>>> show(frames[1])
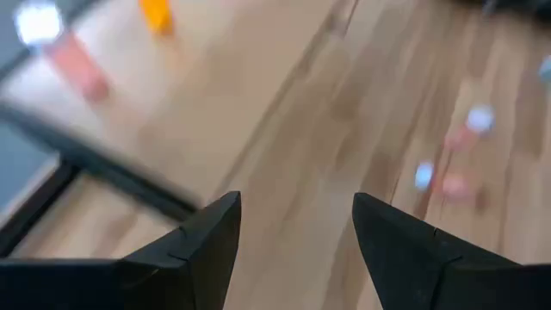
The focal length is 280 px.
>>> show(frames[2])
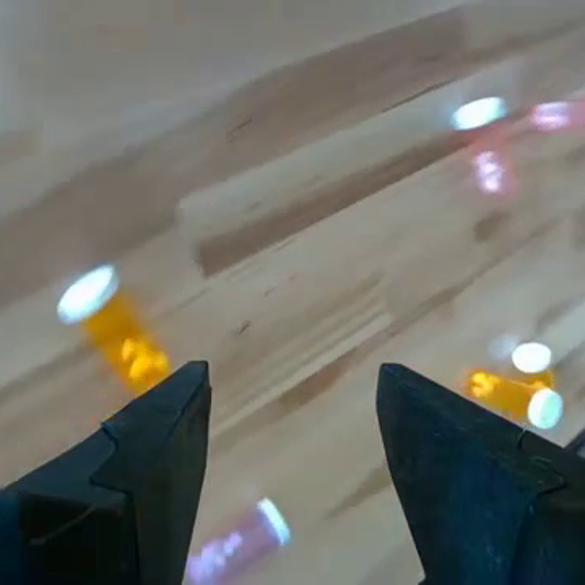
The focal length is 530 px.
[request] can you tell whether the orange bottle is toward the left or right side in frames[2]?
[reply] left
